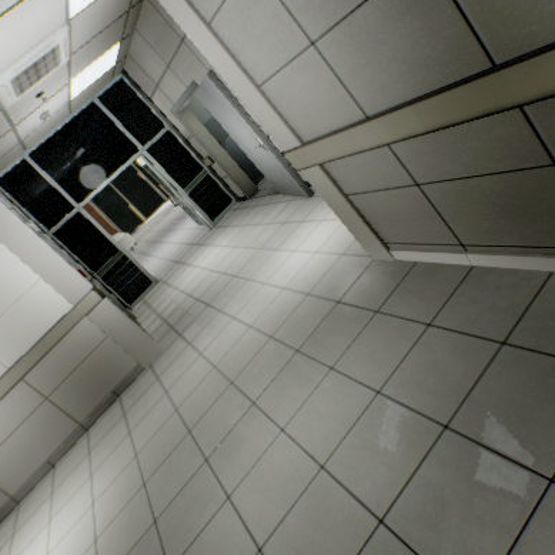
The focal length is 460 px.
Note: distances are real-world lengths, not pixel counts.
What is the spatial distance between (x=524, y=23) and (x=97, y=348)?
516 centimetres

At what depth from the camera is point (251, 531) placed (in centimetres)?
252

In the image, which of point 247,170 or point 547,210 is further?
point 247,170

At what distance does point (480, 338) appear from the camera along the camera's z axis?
2.40 metres

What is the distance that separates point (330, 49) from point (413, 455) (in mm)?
1989

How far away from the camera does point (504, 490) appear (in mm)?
1798

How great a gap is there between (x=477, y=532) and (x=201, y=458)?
2065 millimetres

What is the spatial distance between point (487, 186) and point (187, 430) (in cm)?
289

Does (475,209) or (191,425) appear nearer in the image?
(475,209)

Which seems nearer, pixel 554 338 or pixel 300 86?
pixel 554 338

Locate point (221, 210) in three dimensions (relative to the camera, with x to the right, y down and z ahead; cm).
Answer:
(-115, -141, 927)

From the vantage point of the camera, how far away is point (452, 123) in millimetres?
2001

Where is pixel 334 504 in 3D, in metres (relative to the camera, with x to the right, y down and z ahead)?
(0.27, 1.08, 2.28)

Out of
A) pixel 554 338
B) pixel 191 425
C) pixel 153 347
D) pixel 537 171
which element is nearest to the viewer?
pixel 537 171

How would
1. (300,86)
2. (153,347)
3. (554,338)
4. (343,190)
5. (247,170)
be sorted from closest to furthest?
(554,338) < (300,86) < (343,190) < (153,347) < (247,170)

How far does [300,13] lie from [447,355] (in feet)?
6.23

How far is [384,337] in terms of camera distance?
293cm

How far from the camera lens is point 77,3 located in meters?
4.21

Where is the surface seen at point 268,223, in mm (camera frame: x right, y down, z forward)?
(-134, -816, 6642)

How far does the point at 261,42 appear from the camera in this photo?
8.36ft

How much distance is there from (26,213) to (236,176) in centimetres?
375

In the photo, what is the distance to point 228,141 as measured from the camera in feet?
29.7

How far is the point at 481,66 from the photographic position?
175cm
